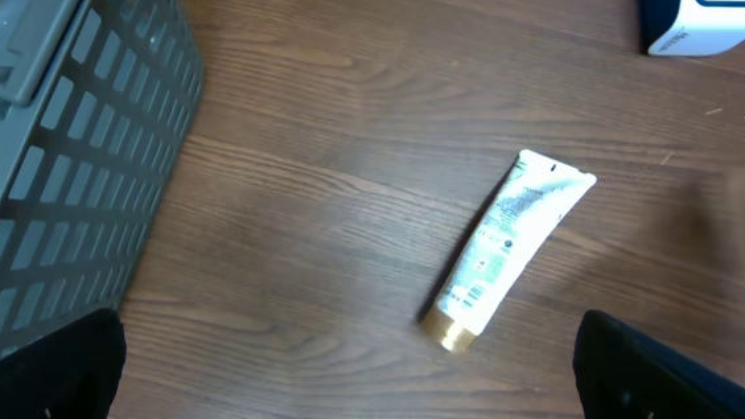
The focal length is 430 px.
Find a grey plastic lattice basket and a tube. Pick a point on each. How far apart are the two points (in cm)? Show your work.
Grey plastic lattice basket: pixel (61, 60), depth: about 19.0 cm
Tube: pixel (543, 188), depth: about 41.0 cm
Difference in the image plane: about 32.3 cm
Depth difference = 41.0 - 19.0 = 22.0 cm
Distance = sqrt(difference in the image plane^2 + depth difference^2) = sqrt(32.3^2 + 22.0^2) = 39.1 cm
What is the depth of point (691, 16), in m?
0.413
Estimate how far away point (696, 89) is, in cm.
46.6
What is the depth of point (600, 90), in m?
0.463
